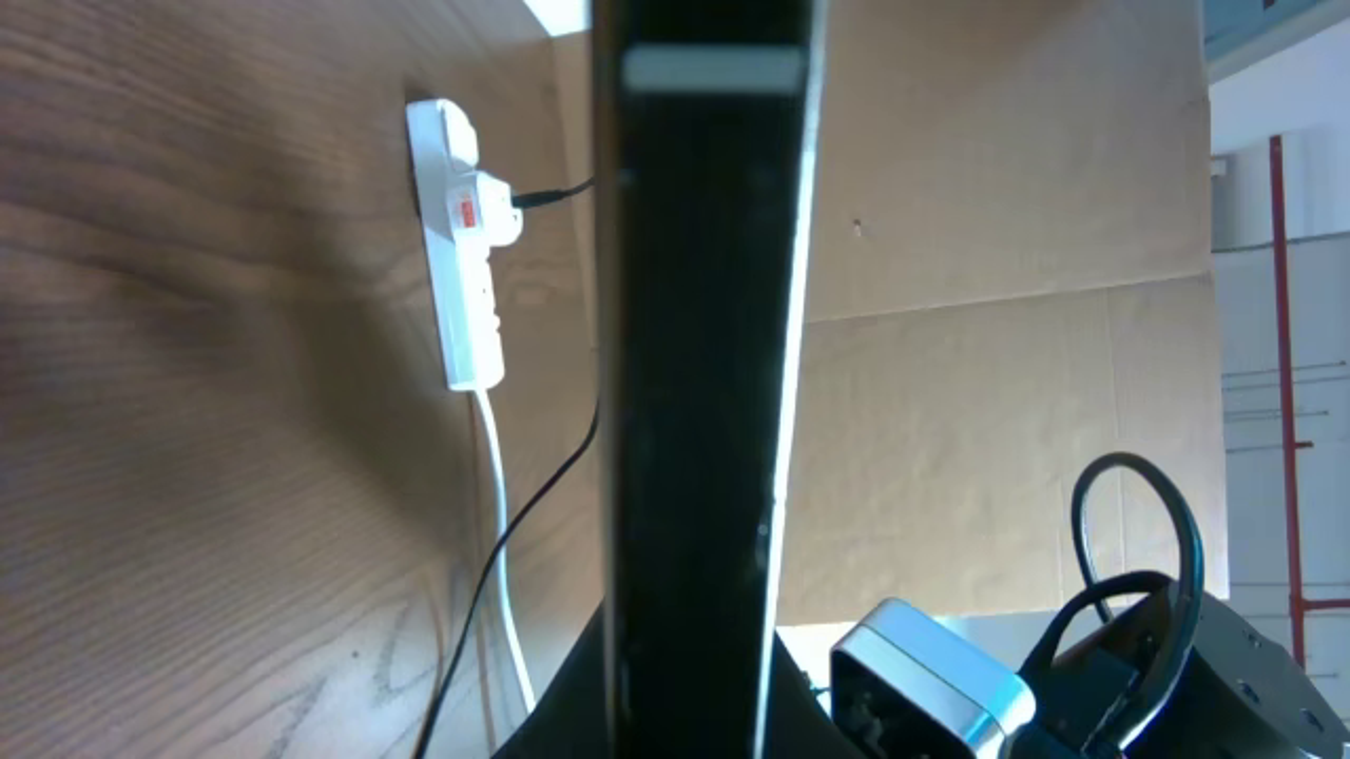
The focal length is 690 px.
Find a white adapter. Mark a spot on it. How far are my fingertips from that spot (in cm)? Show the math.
Where the fingertips would meet: pixel (674, 623), depth ≈ 9.5 cm
White adapter: pixel (471, 218), depth ≈ 48.4 cm
Ahead = object depth - fingertip depth = 48.4 - 9.5 = 38.9 cm
Right of the fingertips ≈ -14.8 cm
Down from the fingertips ≈ -14.9 cm
Total distance = √(ahead² + right² + down²) = √(38.9² + (-14.8)² + (-14.9)²) = 44.2 cm
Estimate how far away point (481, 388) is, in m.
0.54
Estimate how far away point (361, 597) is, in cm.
37.2
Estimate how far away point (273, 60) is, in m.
0.35
